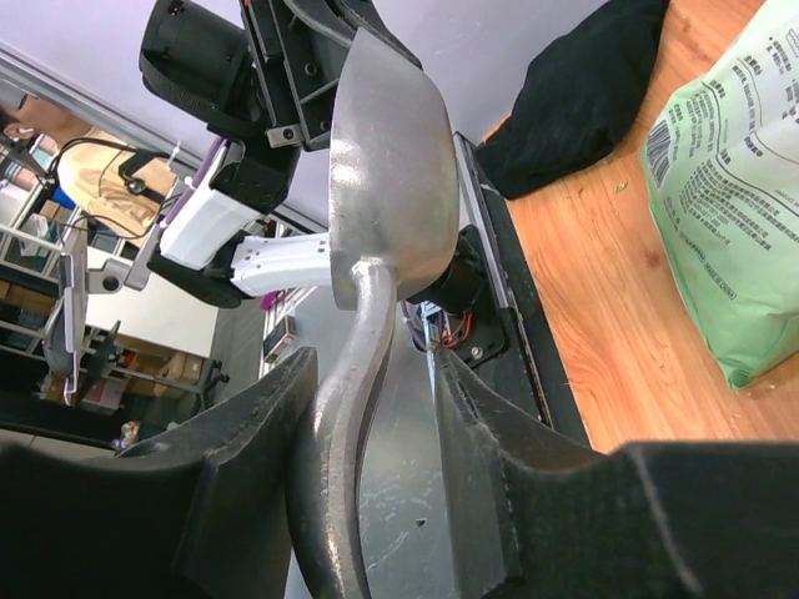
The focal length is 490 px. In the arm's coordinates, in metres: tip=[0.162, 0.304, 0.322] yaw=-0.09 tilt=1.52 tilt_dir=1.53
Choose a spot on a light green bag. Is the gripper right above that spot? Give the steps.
Light green bag: at (719, 155)
Where the gripper would land: (722, 514)
Error right in the image ≈ 0.103 m
Error up in the image ≈ 0.187 m
Image right, in the arm's axes = (cos(yaw), sin(yaw)) = (cos(-0.09), sin(-0.09)) = (0.996, -0.090)
Image up, in the arm's axes = (-sin(yaw), cos(yaw)) = (0.090, 0.996)
Move = error right · image right + error up · image up = 0.103 · (0.996, -0.090) + 0.187 · (0.090, 0.996) = (0.119, 0.177) m
New position = tip + move = (0.162, 0.304) + (0.119, 0.177) = (0.281, 0.481) m
Distance to move = √(0.119² + 0.177²) = 0.213 m
Lined up (within 0.02 m)? 0.213 ≥ 0.02, so no
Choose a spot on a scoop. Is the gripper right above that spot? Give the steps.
Scoop: at (392, 150)
Where the gripper would land: (722, 514)
Error right in the image ≈ 0.031 m, ignoring height (the point only appears left of the landing spot because of the viewpoint)
Error up in the image ≈ 0.053 m
Image right, in the arm's axes = (cos(yaw), sin(yaw)) = (cos(-0.09), sin(-0.09)) = (0.996, -0.090)
Image up, in the arm's axes = (-sin(yaw), cos(yaw)) = (0.090, 0.996)
Move = error right · image right + error up · image up = 0.031 · (0.996, -0.090) + 0.053 · (0.090, 0.996) = (0.036, 0.050) m
New position = tip + move = (0.162, 0.304) + (0.036, 0.050) = (0.198, 0.354) m
Distance to move = √(0.036² + 0.050²) = 0.062 m
Lined up (within 0.02 m)? 0.062 ≥ 0.02, so no
